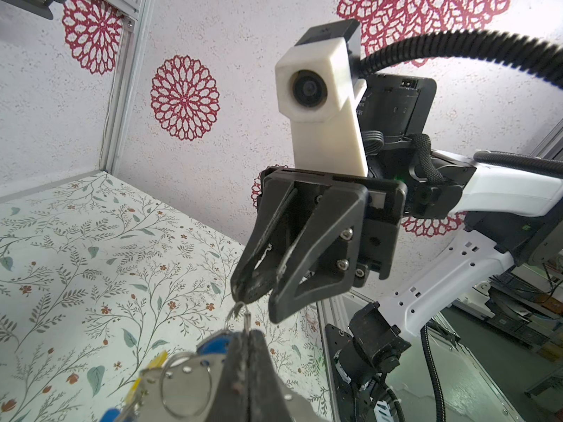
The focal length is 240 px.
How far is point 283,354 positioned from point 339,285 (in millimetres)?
373

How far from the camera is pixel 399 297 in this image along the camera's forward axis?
44.7 cm

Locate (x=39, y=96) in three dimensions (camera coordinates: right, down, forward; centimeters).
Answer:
(-50.2, -22.5, 42.0)

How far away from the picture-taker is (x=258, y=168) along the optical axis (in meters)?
0.700

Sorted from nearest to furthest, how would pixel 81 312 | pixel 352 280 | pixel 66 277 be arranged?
pixel 352 280, pixel 81 312, pixel 66 277

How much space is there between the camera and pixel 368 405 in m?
0.464

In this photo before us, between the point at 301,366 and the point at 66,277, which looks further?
the point at 301,366

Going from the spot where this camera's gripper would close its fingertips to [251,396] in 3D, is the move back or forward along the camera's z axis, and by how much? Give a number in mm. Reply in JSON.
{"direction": "back", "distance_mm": 31}

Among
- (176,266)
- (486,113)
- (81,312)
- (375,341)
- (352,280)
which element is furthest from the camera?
(486,113)

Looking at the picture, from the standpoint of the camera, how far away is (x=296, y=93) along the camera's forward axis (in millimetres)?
131

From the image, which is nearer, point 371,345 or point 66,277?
point 66,277

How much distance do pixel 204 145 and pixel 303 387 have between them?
600mm

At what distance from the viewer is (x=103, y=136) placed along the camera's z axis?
63.7cm

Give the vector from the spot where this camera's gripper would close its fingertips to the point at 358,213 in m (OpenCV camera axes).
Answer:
(0.059, -0.049, 0.055)

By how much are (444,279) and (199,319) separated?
0.419m

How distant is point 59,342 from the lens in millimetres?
276

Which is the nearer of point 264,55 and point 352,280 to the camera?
point 352,280

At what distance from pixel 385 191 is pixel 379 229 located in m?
0.023

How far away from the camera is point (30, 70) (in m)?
0.386

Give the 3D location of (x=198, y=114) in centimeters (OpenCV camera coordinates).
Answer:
(-24.1, -26.0, 65.0)

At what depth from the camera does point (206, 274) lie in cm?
52.3

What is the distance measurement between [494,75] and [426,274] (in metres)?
0.493

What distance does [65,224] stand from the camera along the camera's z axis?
0.422 meters

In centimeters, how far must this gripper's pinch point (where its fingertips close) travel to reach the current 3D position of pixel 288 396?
3.3

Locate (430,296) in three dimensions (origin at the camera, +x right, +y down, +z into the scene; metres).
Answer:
(0.237, 0.130, 0.425)

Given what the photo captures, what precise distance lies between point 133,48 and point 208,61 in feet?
0.661

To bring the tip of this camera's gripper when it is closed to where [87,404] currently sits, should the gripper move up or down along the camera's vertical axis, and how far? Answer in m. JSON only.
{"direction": "down", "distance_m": 0.164}
